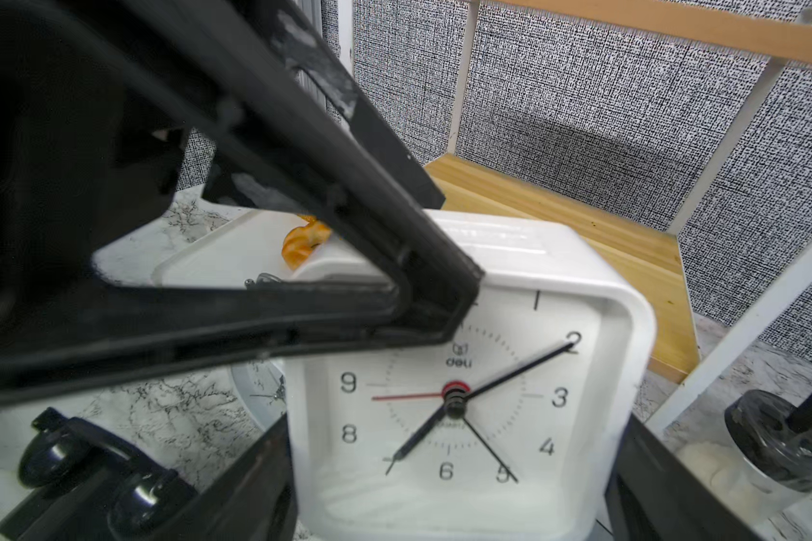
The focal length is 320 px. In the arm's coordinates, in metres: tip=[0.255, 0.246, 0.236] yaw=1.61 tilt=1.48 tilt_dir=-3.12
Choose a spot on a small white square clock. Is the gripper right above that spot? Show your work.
Small white square clock: pixel (493, 455)
Spot straight below the gripper: (453, 427)
Offset right in the image ~ 0.010 m
Offset up in the image ~ -0.009 m
Image right, in the arm's axes = (cos(yaw), sin(yaw)) = (cos(1.61), sin(1.61)) = (-0.039, 0.999)
Image up, in the arm's axes = (-sin(yaw), cos(yaw)) = (-0.999, -0.039)
Move = offset right * image right + offset up * image up = 0.010 * (-0.039, 0.999) + (-0.009) * (-0.999, -0.039) = (0.009, 0.010) m
Goal = tip + move = (0.255, 0.246) + (0.009, 0.010) = (0.264, 0.256) m
Distance to move = sqrt(0.009**2 + 0.010**2) = 0.013 m
Lined up (within 0.02 m)? 0.013 < 0.02, so yes
